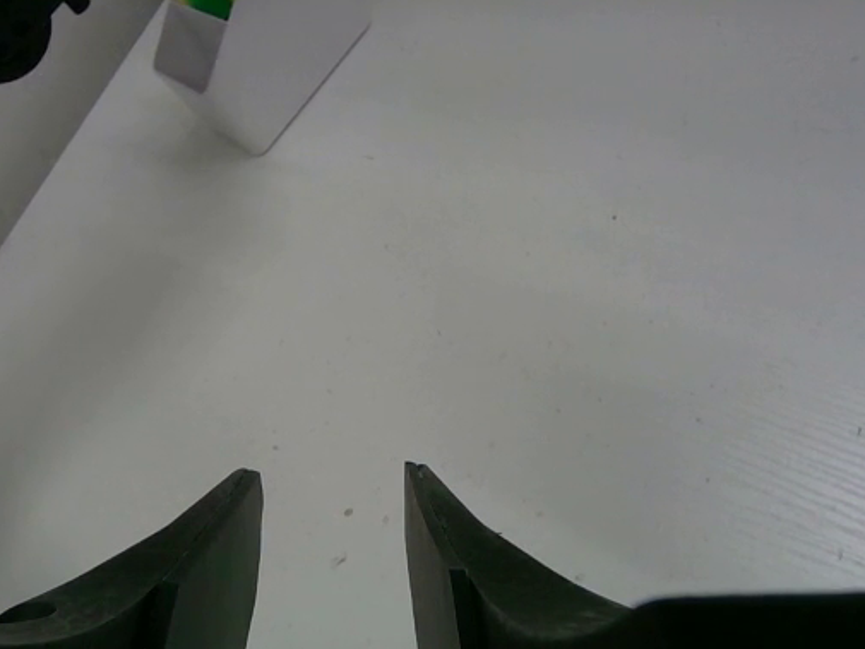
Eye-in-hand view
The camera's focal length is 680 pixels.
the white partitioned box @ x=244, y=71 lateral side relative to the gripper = Left.
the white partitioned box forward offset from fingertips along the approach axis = 16.0 inches.
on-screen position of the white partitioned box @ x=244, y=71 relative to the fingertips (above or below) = Above.
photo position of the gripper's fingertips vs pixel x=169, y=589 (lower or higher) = Higher.
